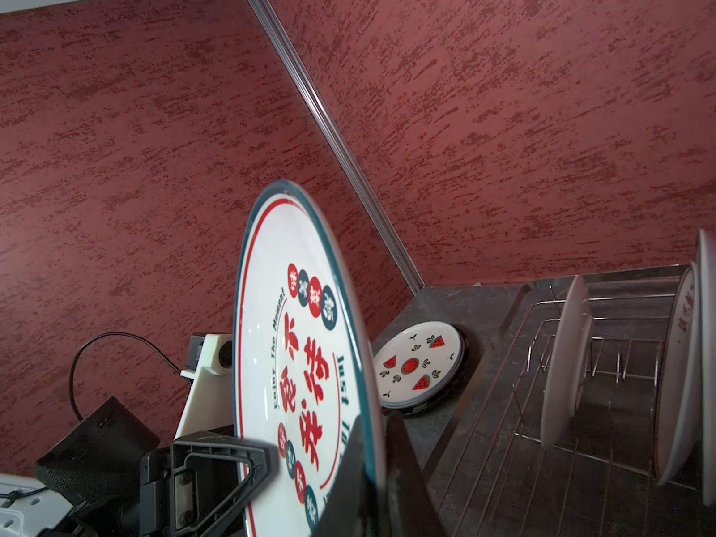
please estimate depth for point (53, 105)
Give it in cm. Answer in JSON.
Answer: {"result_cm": 59.4}
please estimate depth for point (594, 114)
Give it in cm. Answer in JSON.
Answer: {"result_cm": 41.7}
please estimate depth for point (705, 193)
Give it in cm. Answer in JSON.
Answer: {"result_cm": 37.9}
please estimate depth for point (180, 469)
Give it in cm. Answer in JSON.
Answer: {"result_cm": 20.8}
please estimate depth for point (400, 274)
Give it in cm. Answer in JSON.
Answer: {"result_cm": 97.9}
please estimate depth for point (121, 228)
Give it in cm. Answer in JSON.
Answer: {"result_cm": 63.4}
